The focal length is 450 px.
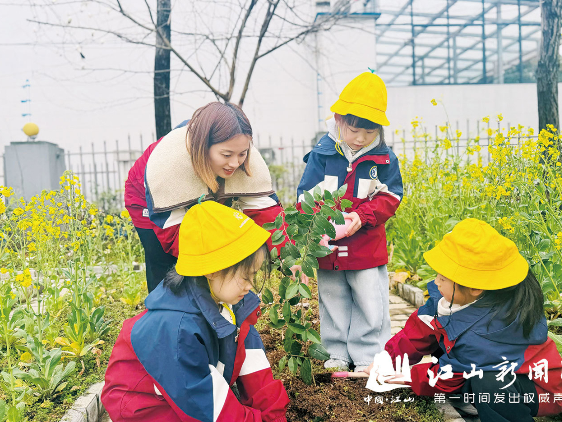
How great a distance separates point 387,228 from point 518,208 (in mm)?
2694

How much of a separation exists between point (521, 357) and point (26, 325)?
242 cm

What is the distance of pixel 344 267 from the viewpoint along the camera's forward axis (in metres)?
2.28

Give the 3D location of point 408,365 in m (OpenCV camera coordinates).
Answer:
(0.56, 0.68, 1.98)

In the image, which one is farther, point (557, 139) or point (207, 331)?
point (557, 139)

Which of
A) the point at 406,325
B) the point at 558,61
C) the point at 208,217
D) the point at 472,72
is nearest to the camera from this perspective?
the point at 208,217

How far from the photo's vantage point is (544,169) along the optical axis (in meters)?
2.44

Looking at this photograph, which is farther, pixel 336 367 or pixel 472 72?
pixel 472 72

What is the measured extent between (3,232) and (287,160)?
718 centimetres

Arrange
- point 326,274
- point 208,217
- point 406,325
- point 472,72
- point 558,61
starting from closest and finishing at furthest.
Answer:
point 208,217 < point 406,325 < point 326,274 < point 558,61 < point 472,72

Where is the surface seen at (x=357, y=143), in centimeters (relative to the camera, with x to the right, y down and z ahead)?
(38, -33, 221)

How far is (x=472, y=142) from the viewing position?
868cm

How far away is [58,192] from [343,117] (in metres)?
2.15

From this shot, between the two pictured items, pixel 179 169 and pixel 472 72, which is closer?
pixel 179 169

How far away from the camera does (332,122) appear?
235cm

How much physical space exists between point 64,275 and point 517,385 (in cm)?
270

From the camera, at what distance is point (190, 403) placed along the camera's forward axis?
144 centimetres

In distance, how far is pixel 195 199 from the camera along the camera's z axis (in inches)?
84.2

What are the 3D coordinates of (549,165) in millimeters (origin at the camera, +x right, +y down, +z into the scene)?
(1344, -226, 2245)

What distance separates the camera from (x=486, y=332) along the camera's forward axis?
5.69ft

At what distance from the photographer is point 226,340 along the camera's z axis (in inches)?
64.8

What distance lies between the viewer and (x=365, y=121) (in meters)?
2.17

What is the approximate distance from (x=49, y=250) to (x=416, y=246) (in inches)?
111
